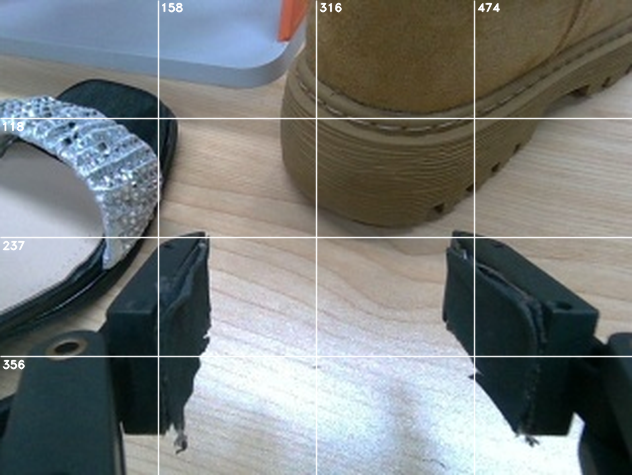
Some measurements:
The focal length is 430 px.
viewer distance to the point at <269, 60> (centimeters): 23.3
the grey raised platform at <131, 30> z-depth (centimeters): 26.3
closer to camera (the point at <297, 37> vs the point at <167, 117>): point at <167, 117>
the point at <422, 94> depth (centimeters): 13.8
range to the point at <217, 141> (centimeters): 21.2
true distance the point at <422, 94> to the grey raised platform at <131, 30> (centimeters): 21.4
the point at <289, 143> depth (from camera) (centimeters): 17.5
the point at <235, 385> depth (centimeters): 14.1
